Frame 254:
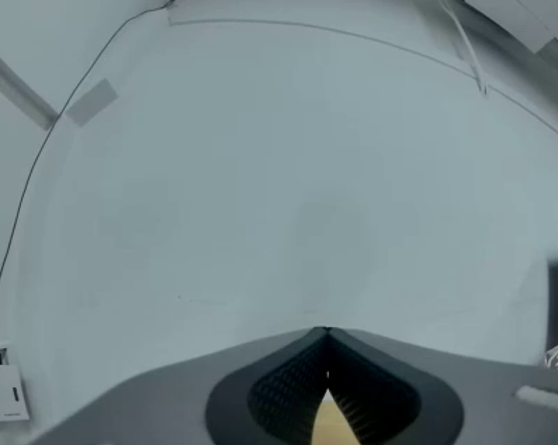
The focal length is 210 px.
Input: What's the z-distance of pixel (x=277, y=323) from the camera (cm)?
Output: 50.6 centimetres
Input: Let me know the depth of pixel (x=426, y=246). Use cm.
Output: 52.7 centimetres
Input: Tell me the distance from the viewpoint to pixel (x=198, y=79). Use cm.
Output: 68.9 centimetres
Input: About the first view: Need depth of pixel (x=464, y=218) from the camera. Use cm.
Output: 54.0 centimetres
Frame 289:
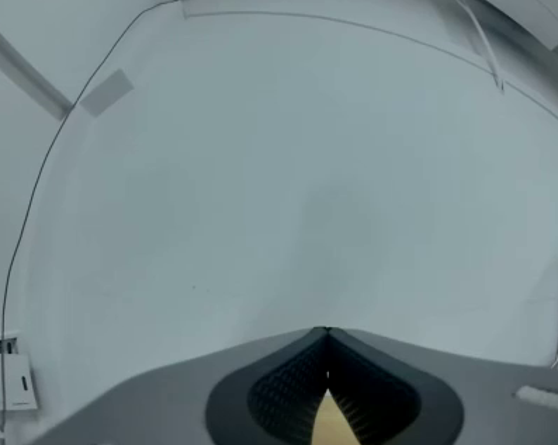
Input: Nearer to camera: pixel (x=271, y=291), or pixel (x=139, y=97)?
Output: Pixel (x=271, y=291)
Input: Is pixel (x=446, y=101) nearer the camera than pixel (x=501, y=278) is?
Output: No
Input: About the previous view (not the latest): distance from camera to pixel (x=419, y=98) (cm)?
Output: 65.1 centimetres
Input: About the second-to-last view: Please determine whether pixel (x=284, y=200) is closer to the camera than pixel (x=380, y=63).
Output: Yes
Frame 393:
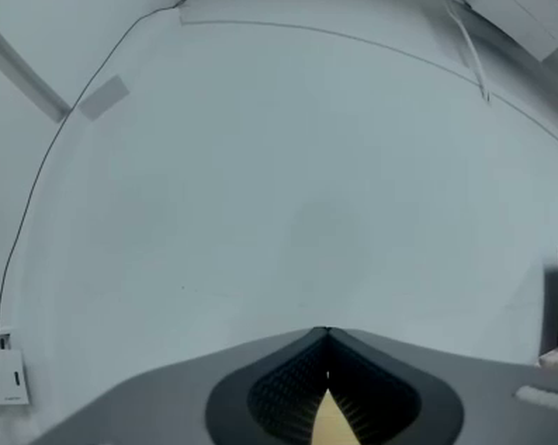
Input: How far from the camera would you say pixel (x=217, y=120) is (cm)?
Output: 67.0 centimetres
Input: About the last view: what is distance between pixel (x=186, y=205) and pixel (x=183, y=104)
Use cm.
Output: 38.5 centimetres
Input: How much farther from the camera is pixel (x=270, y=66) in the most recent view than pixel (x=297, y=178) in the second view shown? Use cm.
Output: 14.9 centimetres
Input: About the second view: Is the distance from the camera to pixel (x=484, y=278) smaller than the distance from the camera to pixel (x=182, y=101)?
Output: Yes
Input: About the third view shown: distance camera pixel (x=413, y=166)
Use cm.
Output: 60.9 centimetres
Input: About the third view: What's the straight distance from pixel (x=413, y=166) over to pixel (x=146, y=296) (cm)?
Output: 92.3 centimetres
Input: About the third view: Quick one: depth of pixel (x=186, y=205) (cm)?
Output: 61.0 centimetres
